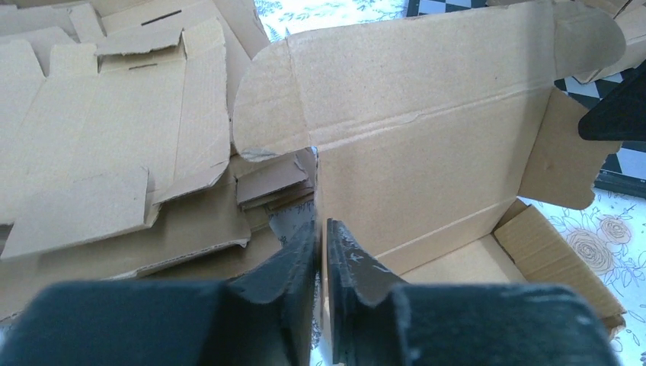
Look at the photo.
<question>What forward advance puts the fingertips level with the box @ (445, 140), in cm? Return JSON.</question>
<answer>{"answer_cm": 5.7}</answer>
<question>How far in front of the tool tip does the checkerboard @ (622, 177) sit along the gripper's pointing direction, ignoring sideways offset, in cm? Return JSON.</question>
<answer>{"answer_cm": 12.5}</answer>
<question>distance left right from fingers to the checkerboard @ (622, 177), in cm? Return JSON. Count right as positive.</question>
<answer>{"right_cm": 28.7}</answer>
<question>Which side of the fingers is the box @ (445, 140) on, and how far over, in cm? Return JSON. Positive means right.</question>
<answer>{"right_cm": 7.0}</answer>
